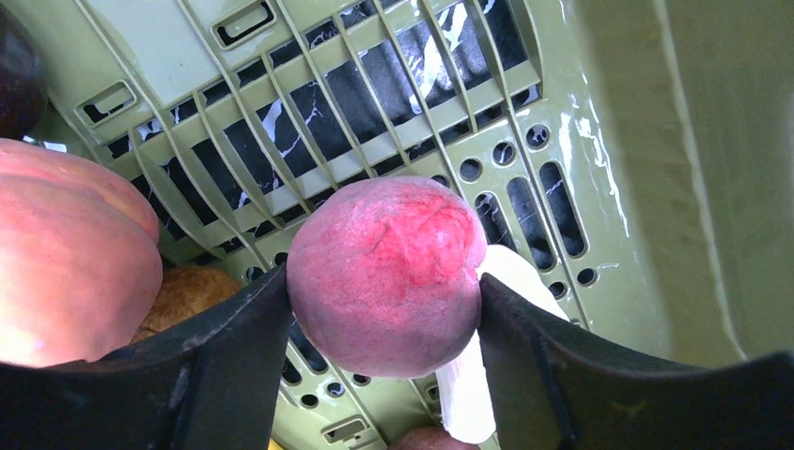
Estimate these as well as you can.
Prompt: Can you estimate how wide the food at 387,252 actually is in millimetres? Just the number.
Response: 58

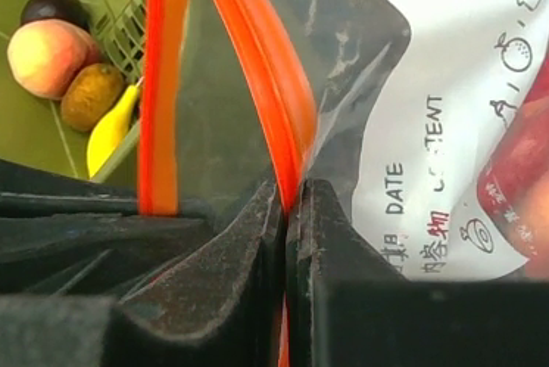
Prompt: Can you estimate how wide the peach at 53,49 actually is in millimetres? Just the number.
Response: 72

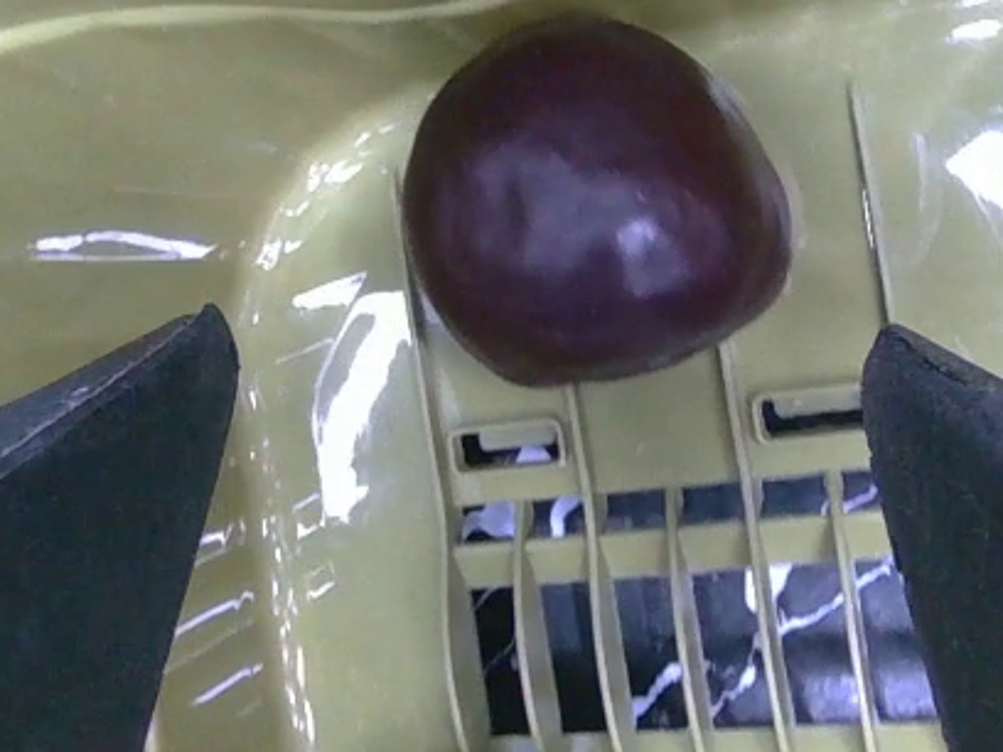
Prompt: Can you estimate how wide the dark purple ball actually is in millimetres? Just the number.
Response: 58

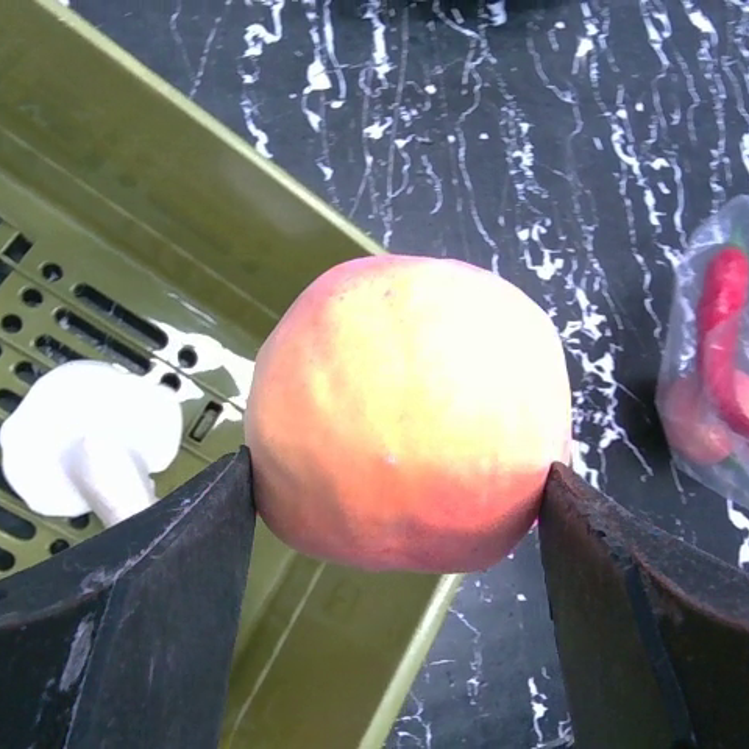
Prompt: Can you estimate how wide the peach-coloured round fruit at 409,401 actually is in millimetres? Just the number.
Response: 64

